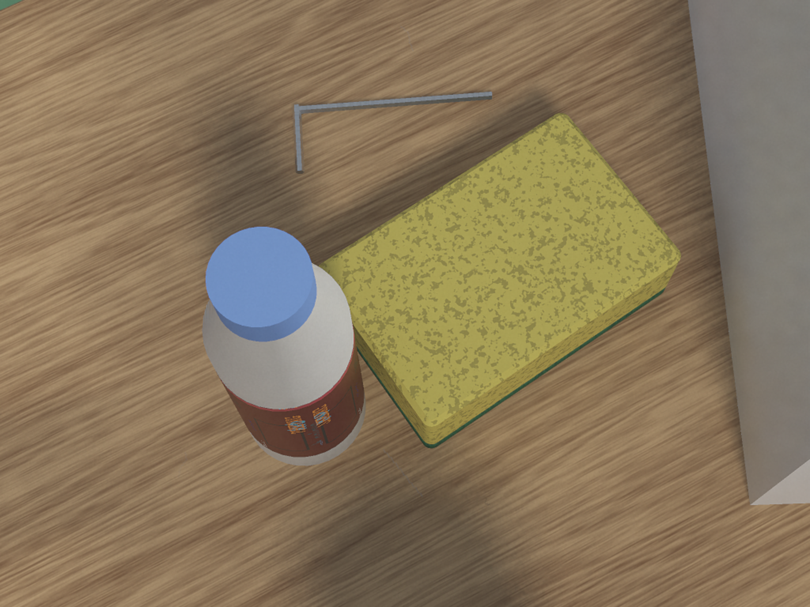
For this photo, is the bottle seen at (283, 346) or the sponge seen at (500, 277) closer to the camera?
the bottle
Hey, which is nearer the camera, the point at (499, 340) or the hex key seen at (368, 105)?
the point at (499, 340)
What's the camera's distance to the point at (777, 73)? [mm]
about 414mm
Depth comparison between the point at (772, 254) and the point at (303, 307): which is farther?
the point at (772, 254)
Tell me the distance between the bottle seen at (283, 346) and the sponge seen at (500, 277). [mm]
about 120mm
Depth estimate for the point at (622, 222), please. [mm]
about 467mm
